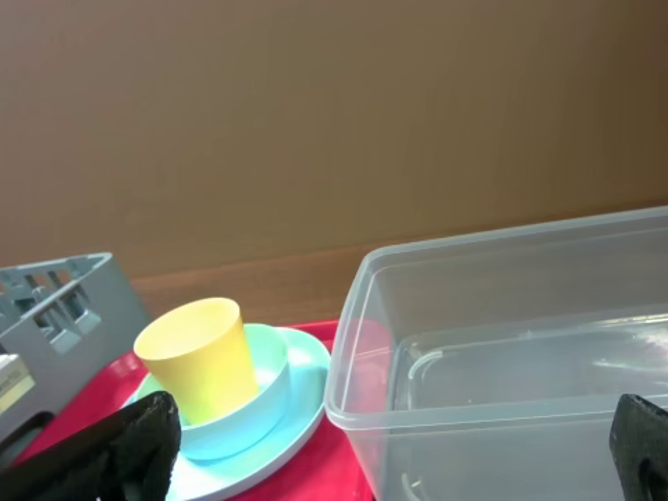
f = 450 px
sideways and vertical correction to aim the gripper at the light blue bowl near [212, 440] (mm)? Left by 129 mm; down by 181 mm.
sideways and vertical correction to aim the gripper at the light blue plate near [215, 479] (mm)? Left by 126 mm; down by 204 mm.
what's the forward distance to the light blue plate near [215, 479] from the fingertips along the gripper's pointing direction
Report lengths in mm. 145 mm.
